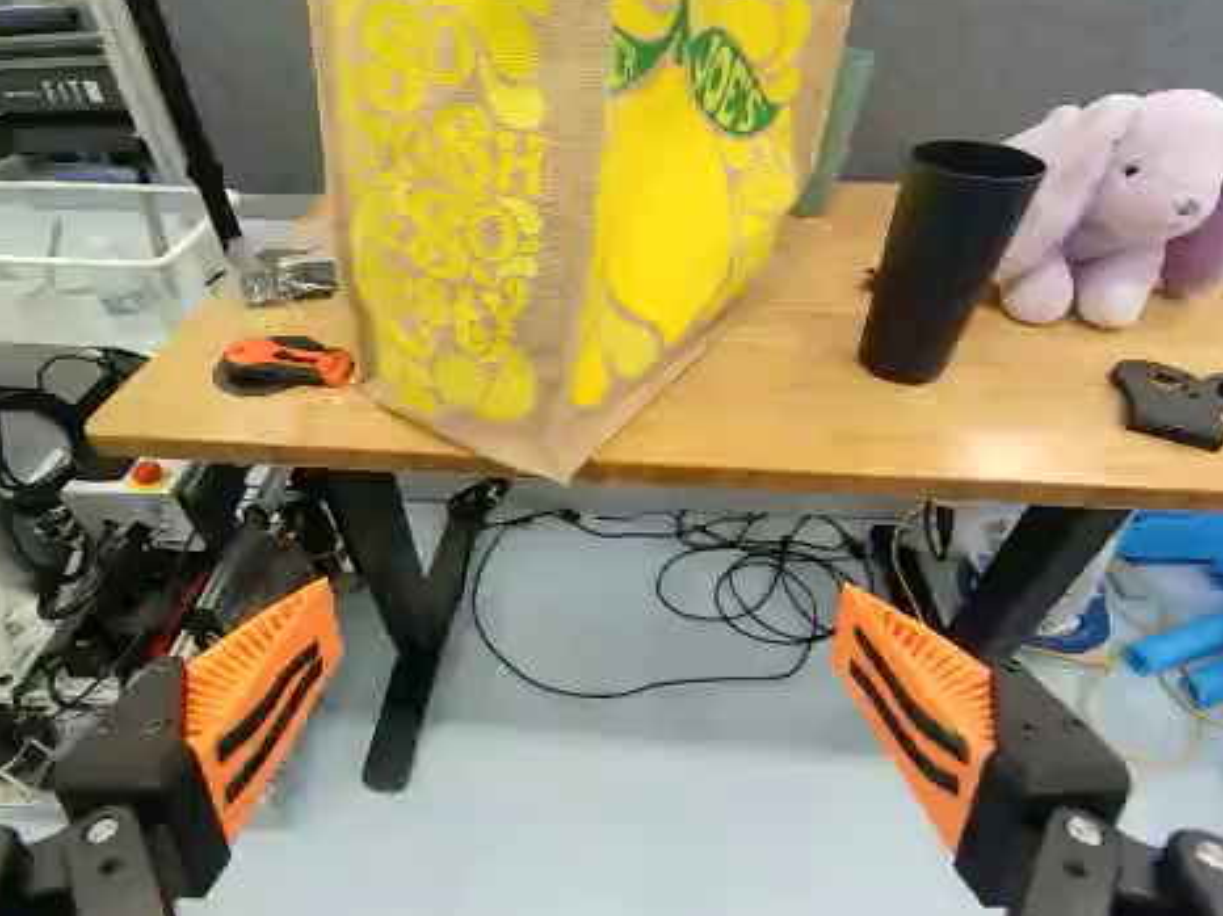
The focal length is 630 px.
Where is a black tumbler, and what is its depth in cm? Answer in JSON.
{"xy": [946, 263], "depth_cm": 44.6}
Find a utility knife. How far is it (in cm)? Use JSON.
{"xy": [284, 366], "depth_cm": 47.1}
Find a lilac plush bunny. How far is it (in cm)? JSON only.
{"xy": [1150, 185], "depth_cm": 50.1}
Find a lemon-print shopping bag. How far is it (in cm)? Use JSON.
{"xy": [457, 161], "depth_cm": 33.3}
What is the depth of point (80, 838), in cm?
10.2
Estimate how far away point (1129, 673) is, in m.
1.051
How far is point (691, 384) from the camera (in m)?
0.519
